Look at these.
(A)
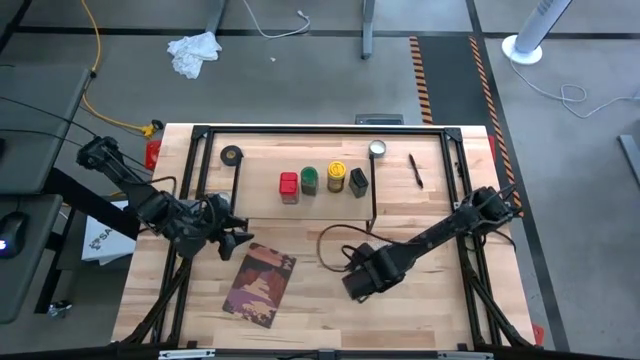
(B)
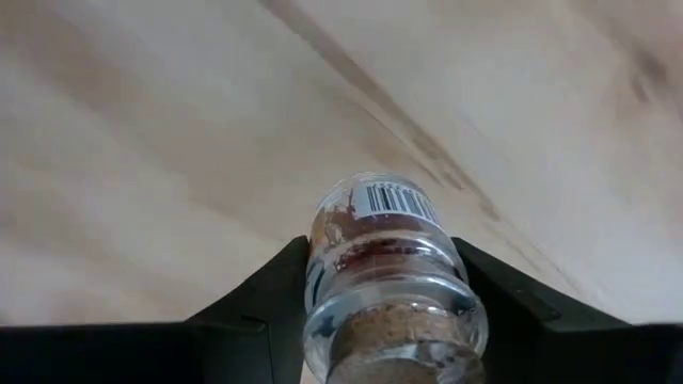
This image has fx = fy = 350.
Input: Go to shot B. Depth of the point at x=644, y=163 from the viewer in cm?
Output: 17.5
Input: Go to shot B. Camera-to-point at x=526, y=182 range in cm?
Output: 17.6
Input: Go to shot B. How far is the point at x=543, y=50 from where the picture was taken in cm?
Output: 15.5
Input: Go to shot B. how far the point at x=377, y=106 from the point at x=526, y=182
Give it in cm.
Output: 8.6
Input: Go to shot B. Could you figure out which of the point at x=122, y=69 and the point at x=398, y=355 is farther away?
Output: point at x=122, y=69
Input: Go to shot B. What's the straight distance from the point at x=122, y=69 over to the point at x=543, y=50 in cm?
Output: 18.7
